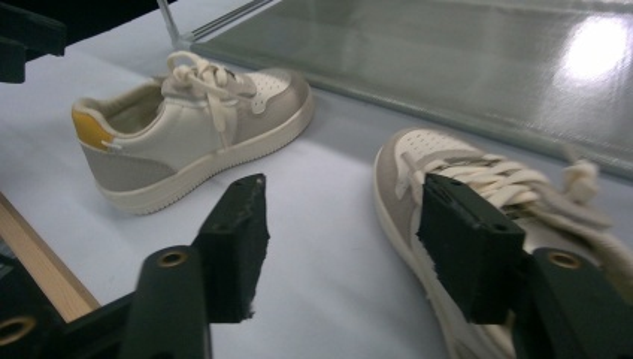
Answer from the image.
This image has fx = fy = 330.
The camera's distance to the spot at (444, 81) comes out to 28cm.
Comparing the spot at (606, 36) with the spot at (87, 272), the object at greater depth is the spot at (606, 36).
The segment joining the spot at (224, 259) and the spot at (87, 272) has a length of 17cm.
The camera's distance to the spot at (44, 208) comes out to 23cm.
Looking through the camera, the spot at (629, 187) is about 19cm away.
